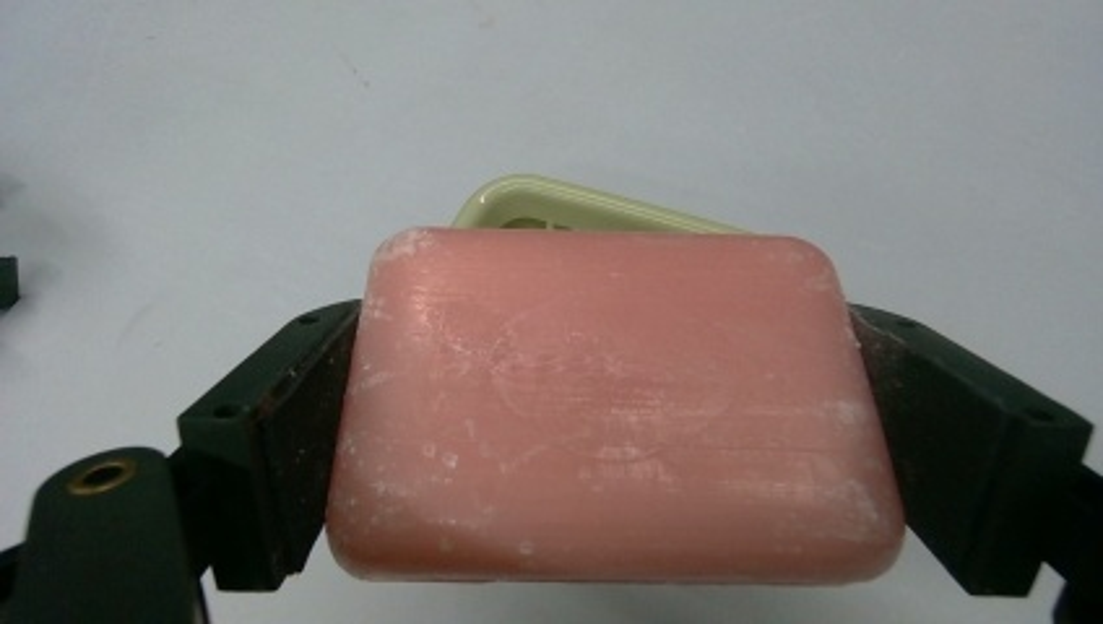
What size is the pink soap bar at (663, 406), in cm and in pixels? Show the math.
True size: about 7.1 cm
Edge pixels: (348, 403), (873, 408)
Size in the image = sqrt((873 - 348)^2 + (408 - 403)^2) = 525 px
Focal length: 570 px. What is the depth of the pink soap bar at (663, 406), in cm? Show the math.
Depth = focal length * true size / size in the image = 570 * 7.1 / 525 = 7.7 cm
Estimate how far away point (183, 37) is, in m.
0.33
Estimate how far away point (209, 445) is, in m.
0.06
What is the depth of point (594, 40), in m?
0.28
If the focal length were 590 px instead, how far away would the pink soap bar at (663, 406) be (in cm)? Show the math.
Depth = focal length * true size / size in the image = 590 * 7.1 / 525 = 8.0 cm
